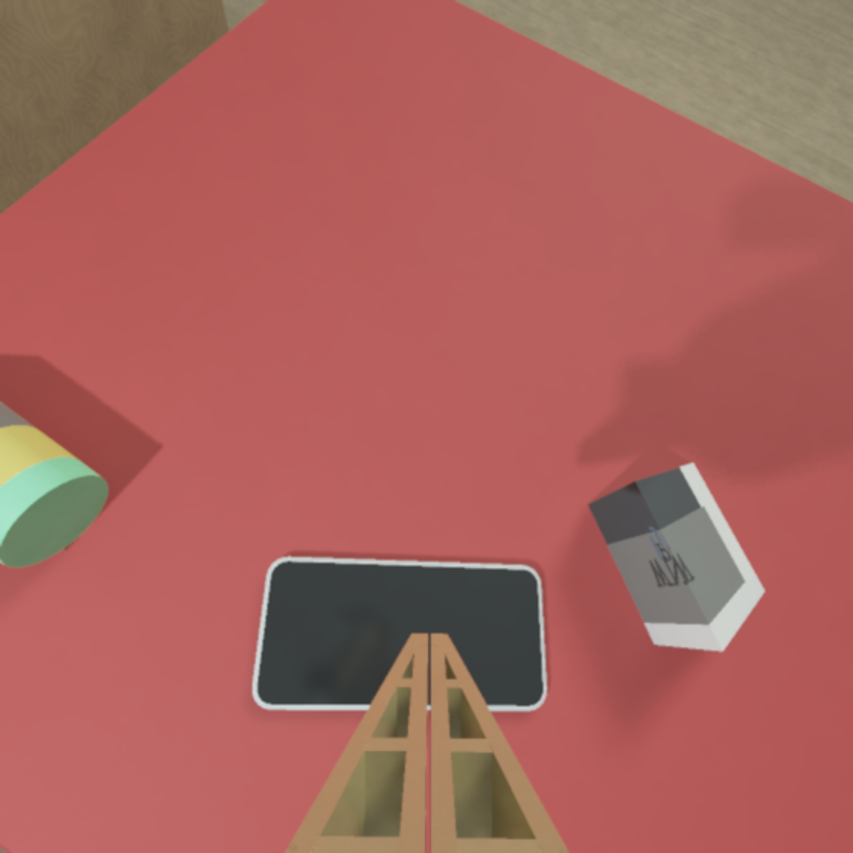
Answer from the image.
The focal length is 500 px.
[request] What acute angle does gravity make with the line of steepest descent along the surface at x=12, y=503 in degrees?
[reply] 88 degrees.
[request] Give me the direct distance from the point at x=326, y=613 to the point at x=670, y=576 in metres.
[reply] 0.165 metres.
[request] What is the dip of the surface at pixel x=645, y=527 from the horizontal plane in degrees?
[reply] 90 degrees.
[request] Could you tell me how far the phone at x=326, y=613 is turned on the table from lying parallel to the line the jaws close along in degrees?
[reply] 1 degree.
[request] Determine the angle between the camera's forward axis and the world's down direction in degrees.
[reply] 22 degrees.
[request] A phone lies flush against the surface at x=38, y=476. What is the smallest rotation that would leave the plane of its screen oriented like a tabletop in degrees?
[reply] 31 degrees.
